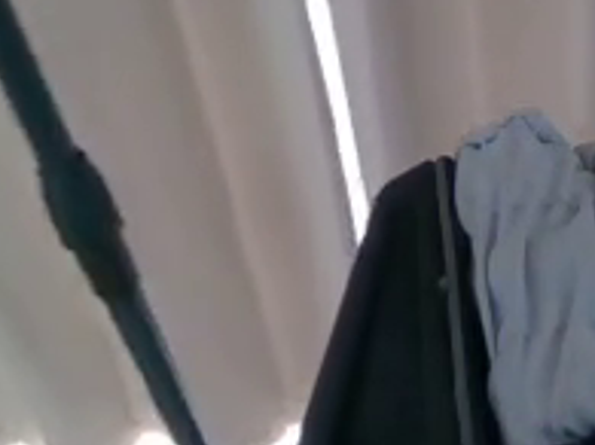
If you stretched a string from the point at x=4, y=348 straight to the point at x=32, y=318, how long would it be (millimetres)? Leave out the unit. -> 65
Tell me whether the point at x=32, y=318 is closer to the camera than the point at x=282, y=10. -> Nope
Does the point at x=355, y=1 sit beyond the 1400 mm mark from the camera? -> Nope
